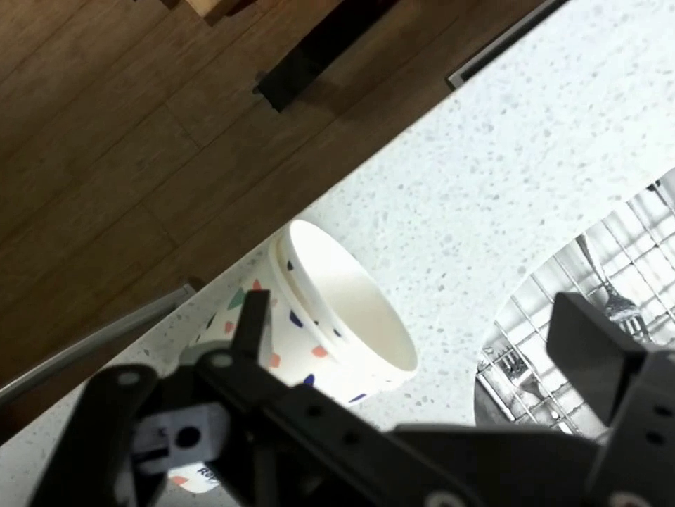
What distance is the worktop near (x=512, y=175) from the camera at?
27.1 cm
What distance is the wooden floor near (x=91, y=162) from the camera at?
120.1 cm
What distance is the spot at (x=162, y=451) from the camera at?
10.9 cm
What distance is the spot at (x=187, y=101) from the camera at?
117.9 cm
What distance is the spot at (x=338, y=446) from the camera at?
8.2 cm
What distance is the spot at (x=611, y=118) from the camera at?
26.6 cm
